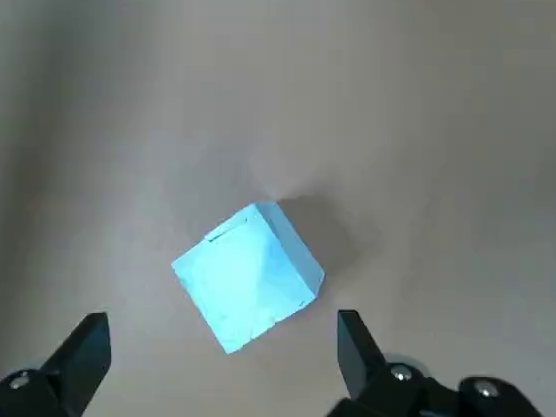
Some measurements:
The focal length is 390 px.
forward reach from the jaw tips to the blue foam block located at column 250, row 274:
5.2 cm
